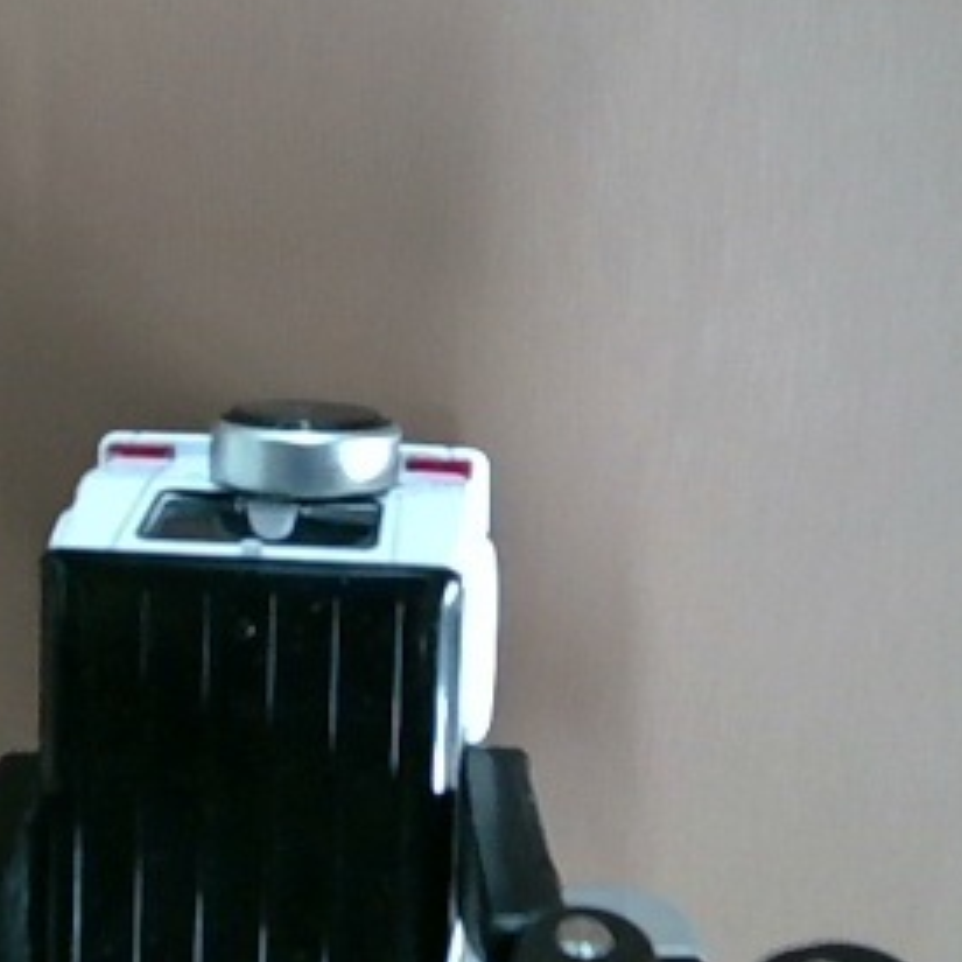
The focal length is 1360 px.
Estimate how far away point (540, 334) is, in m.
0.172
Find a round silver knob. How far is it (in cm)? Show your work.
Position in the image: (274, 449)
Opposite edges: (211, 449), (397, 449)
Apparent span = 397 - 211 = 186 px
True span ≈ 2.0 cm
Depth = focal length * true span / apparent span = 1360 * 2.0 / 186 = 14.6 cm
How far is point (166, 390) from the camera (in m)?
0.177
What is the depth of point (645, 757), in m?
0.175
